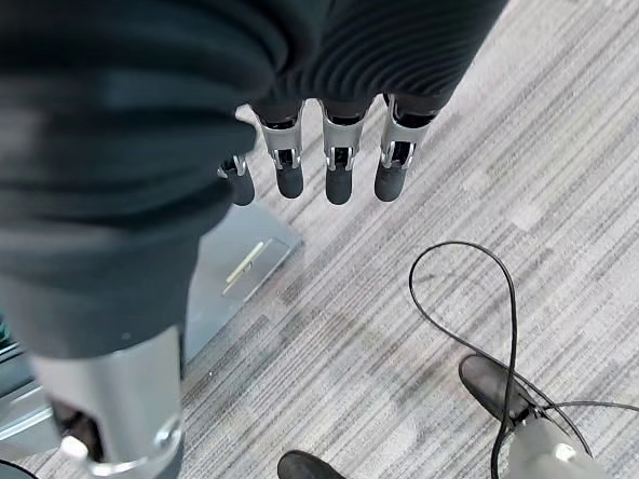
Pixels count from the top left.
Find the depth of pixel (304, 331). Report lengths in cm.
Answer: about 63.6 cm
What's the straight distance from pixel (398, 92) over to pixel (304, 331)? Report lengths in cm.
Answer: about 58.6 cm
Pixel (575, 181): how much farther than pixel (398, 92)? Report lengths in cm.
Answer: about 49.8 cm
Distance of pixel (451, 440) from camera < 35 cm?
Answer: no
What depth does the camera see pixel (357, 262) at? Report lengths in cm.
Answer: about 64.2 cm
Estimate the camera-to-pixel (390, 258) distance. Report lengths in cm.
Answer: about 63.0 cm
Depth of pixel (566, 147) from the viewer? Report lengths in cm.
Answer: about 60.5 cm
